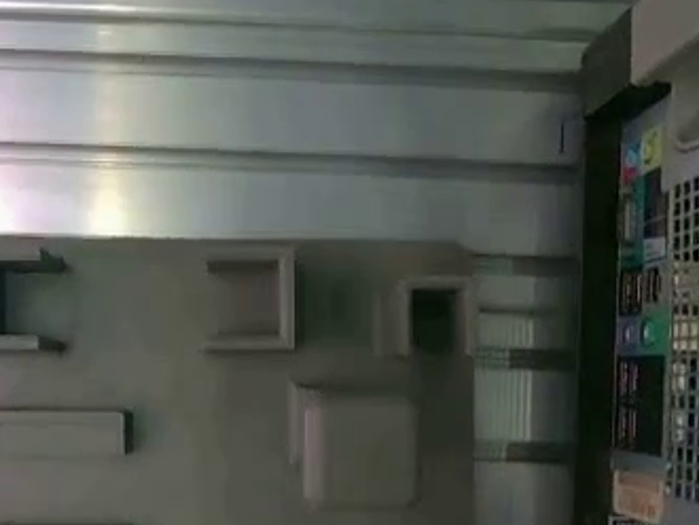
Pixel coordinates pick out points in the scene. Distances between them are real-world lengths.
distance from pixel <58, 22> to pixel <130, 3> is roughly 0.031 meters
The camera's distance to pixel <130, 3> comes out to 0.360 meters.
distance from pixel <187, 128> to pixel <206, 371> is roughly 0.103 meters
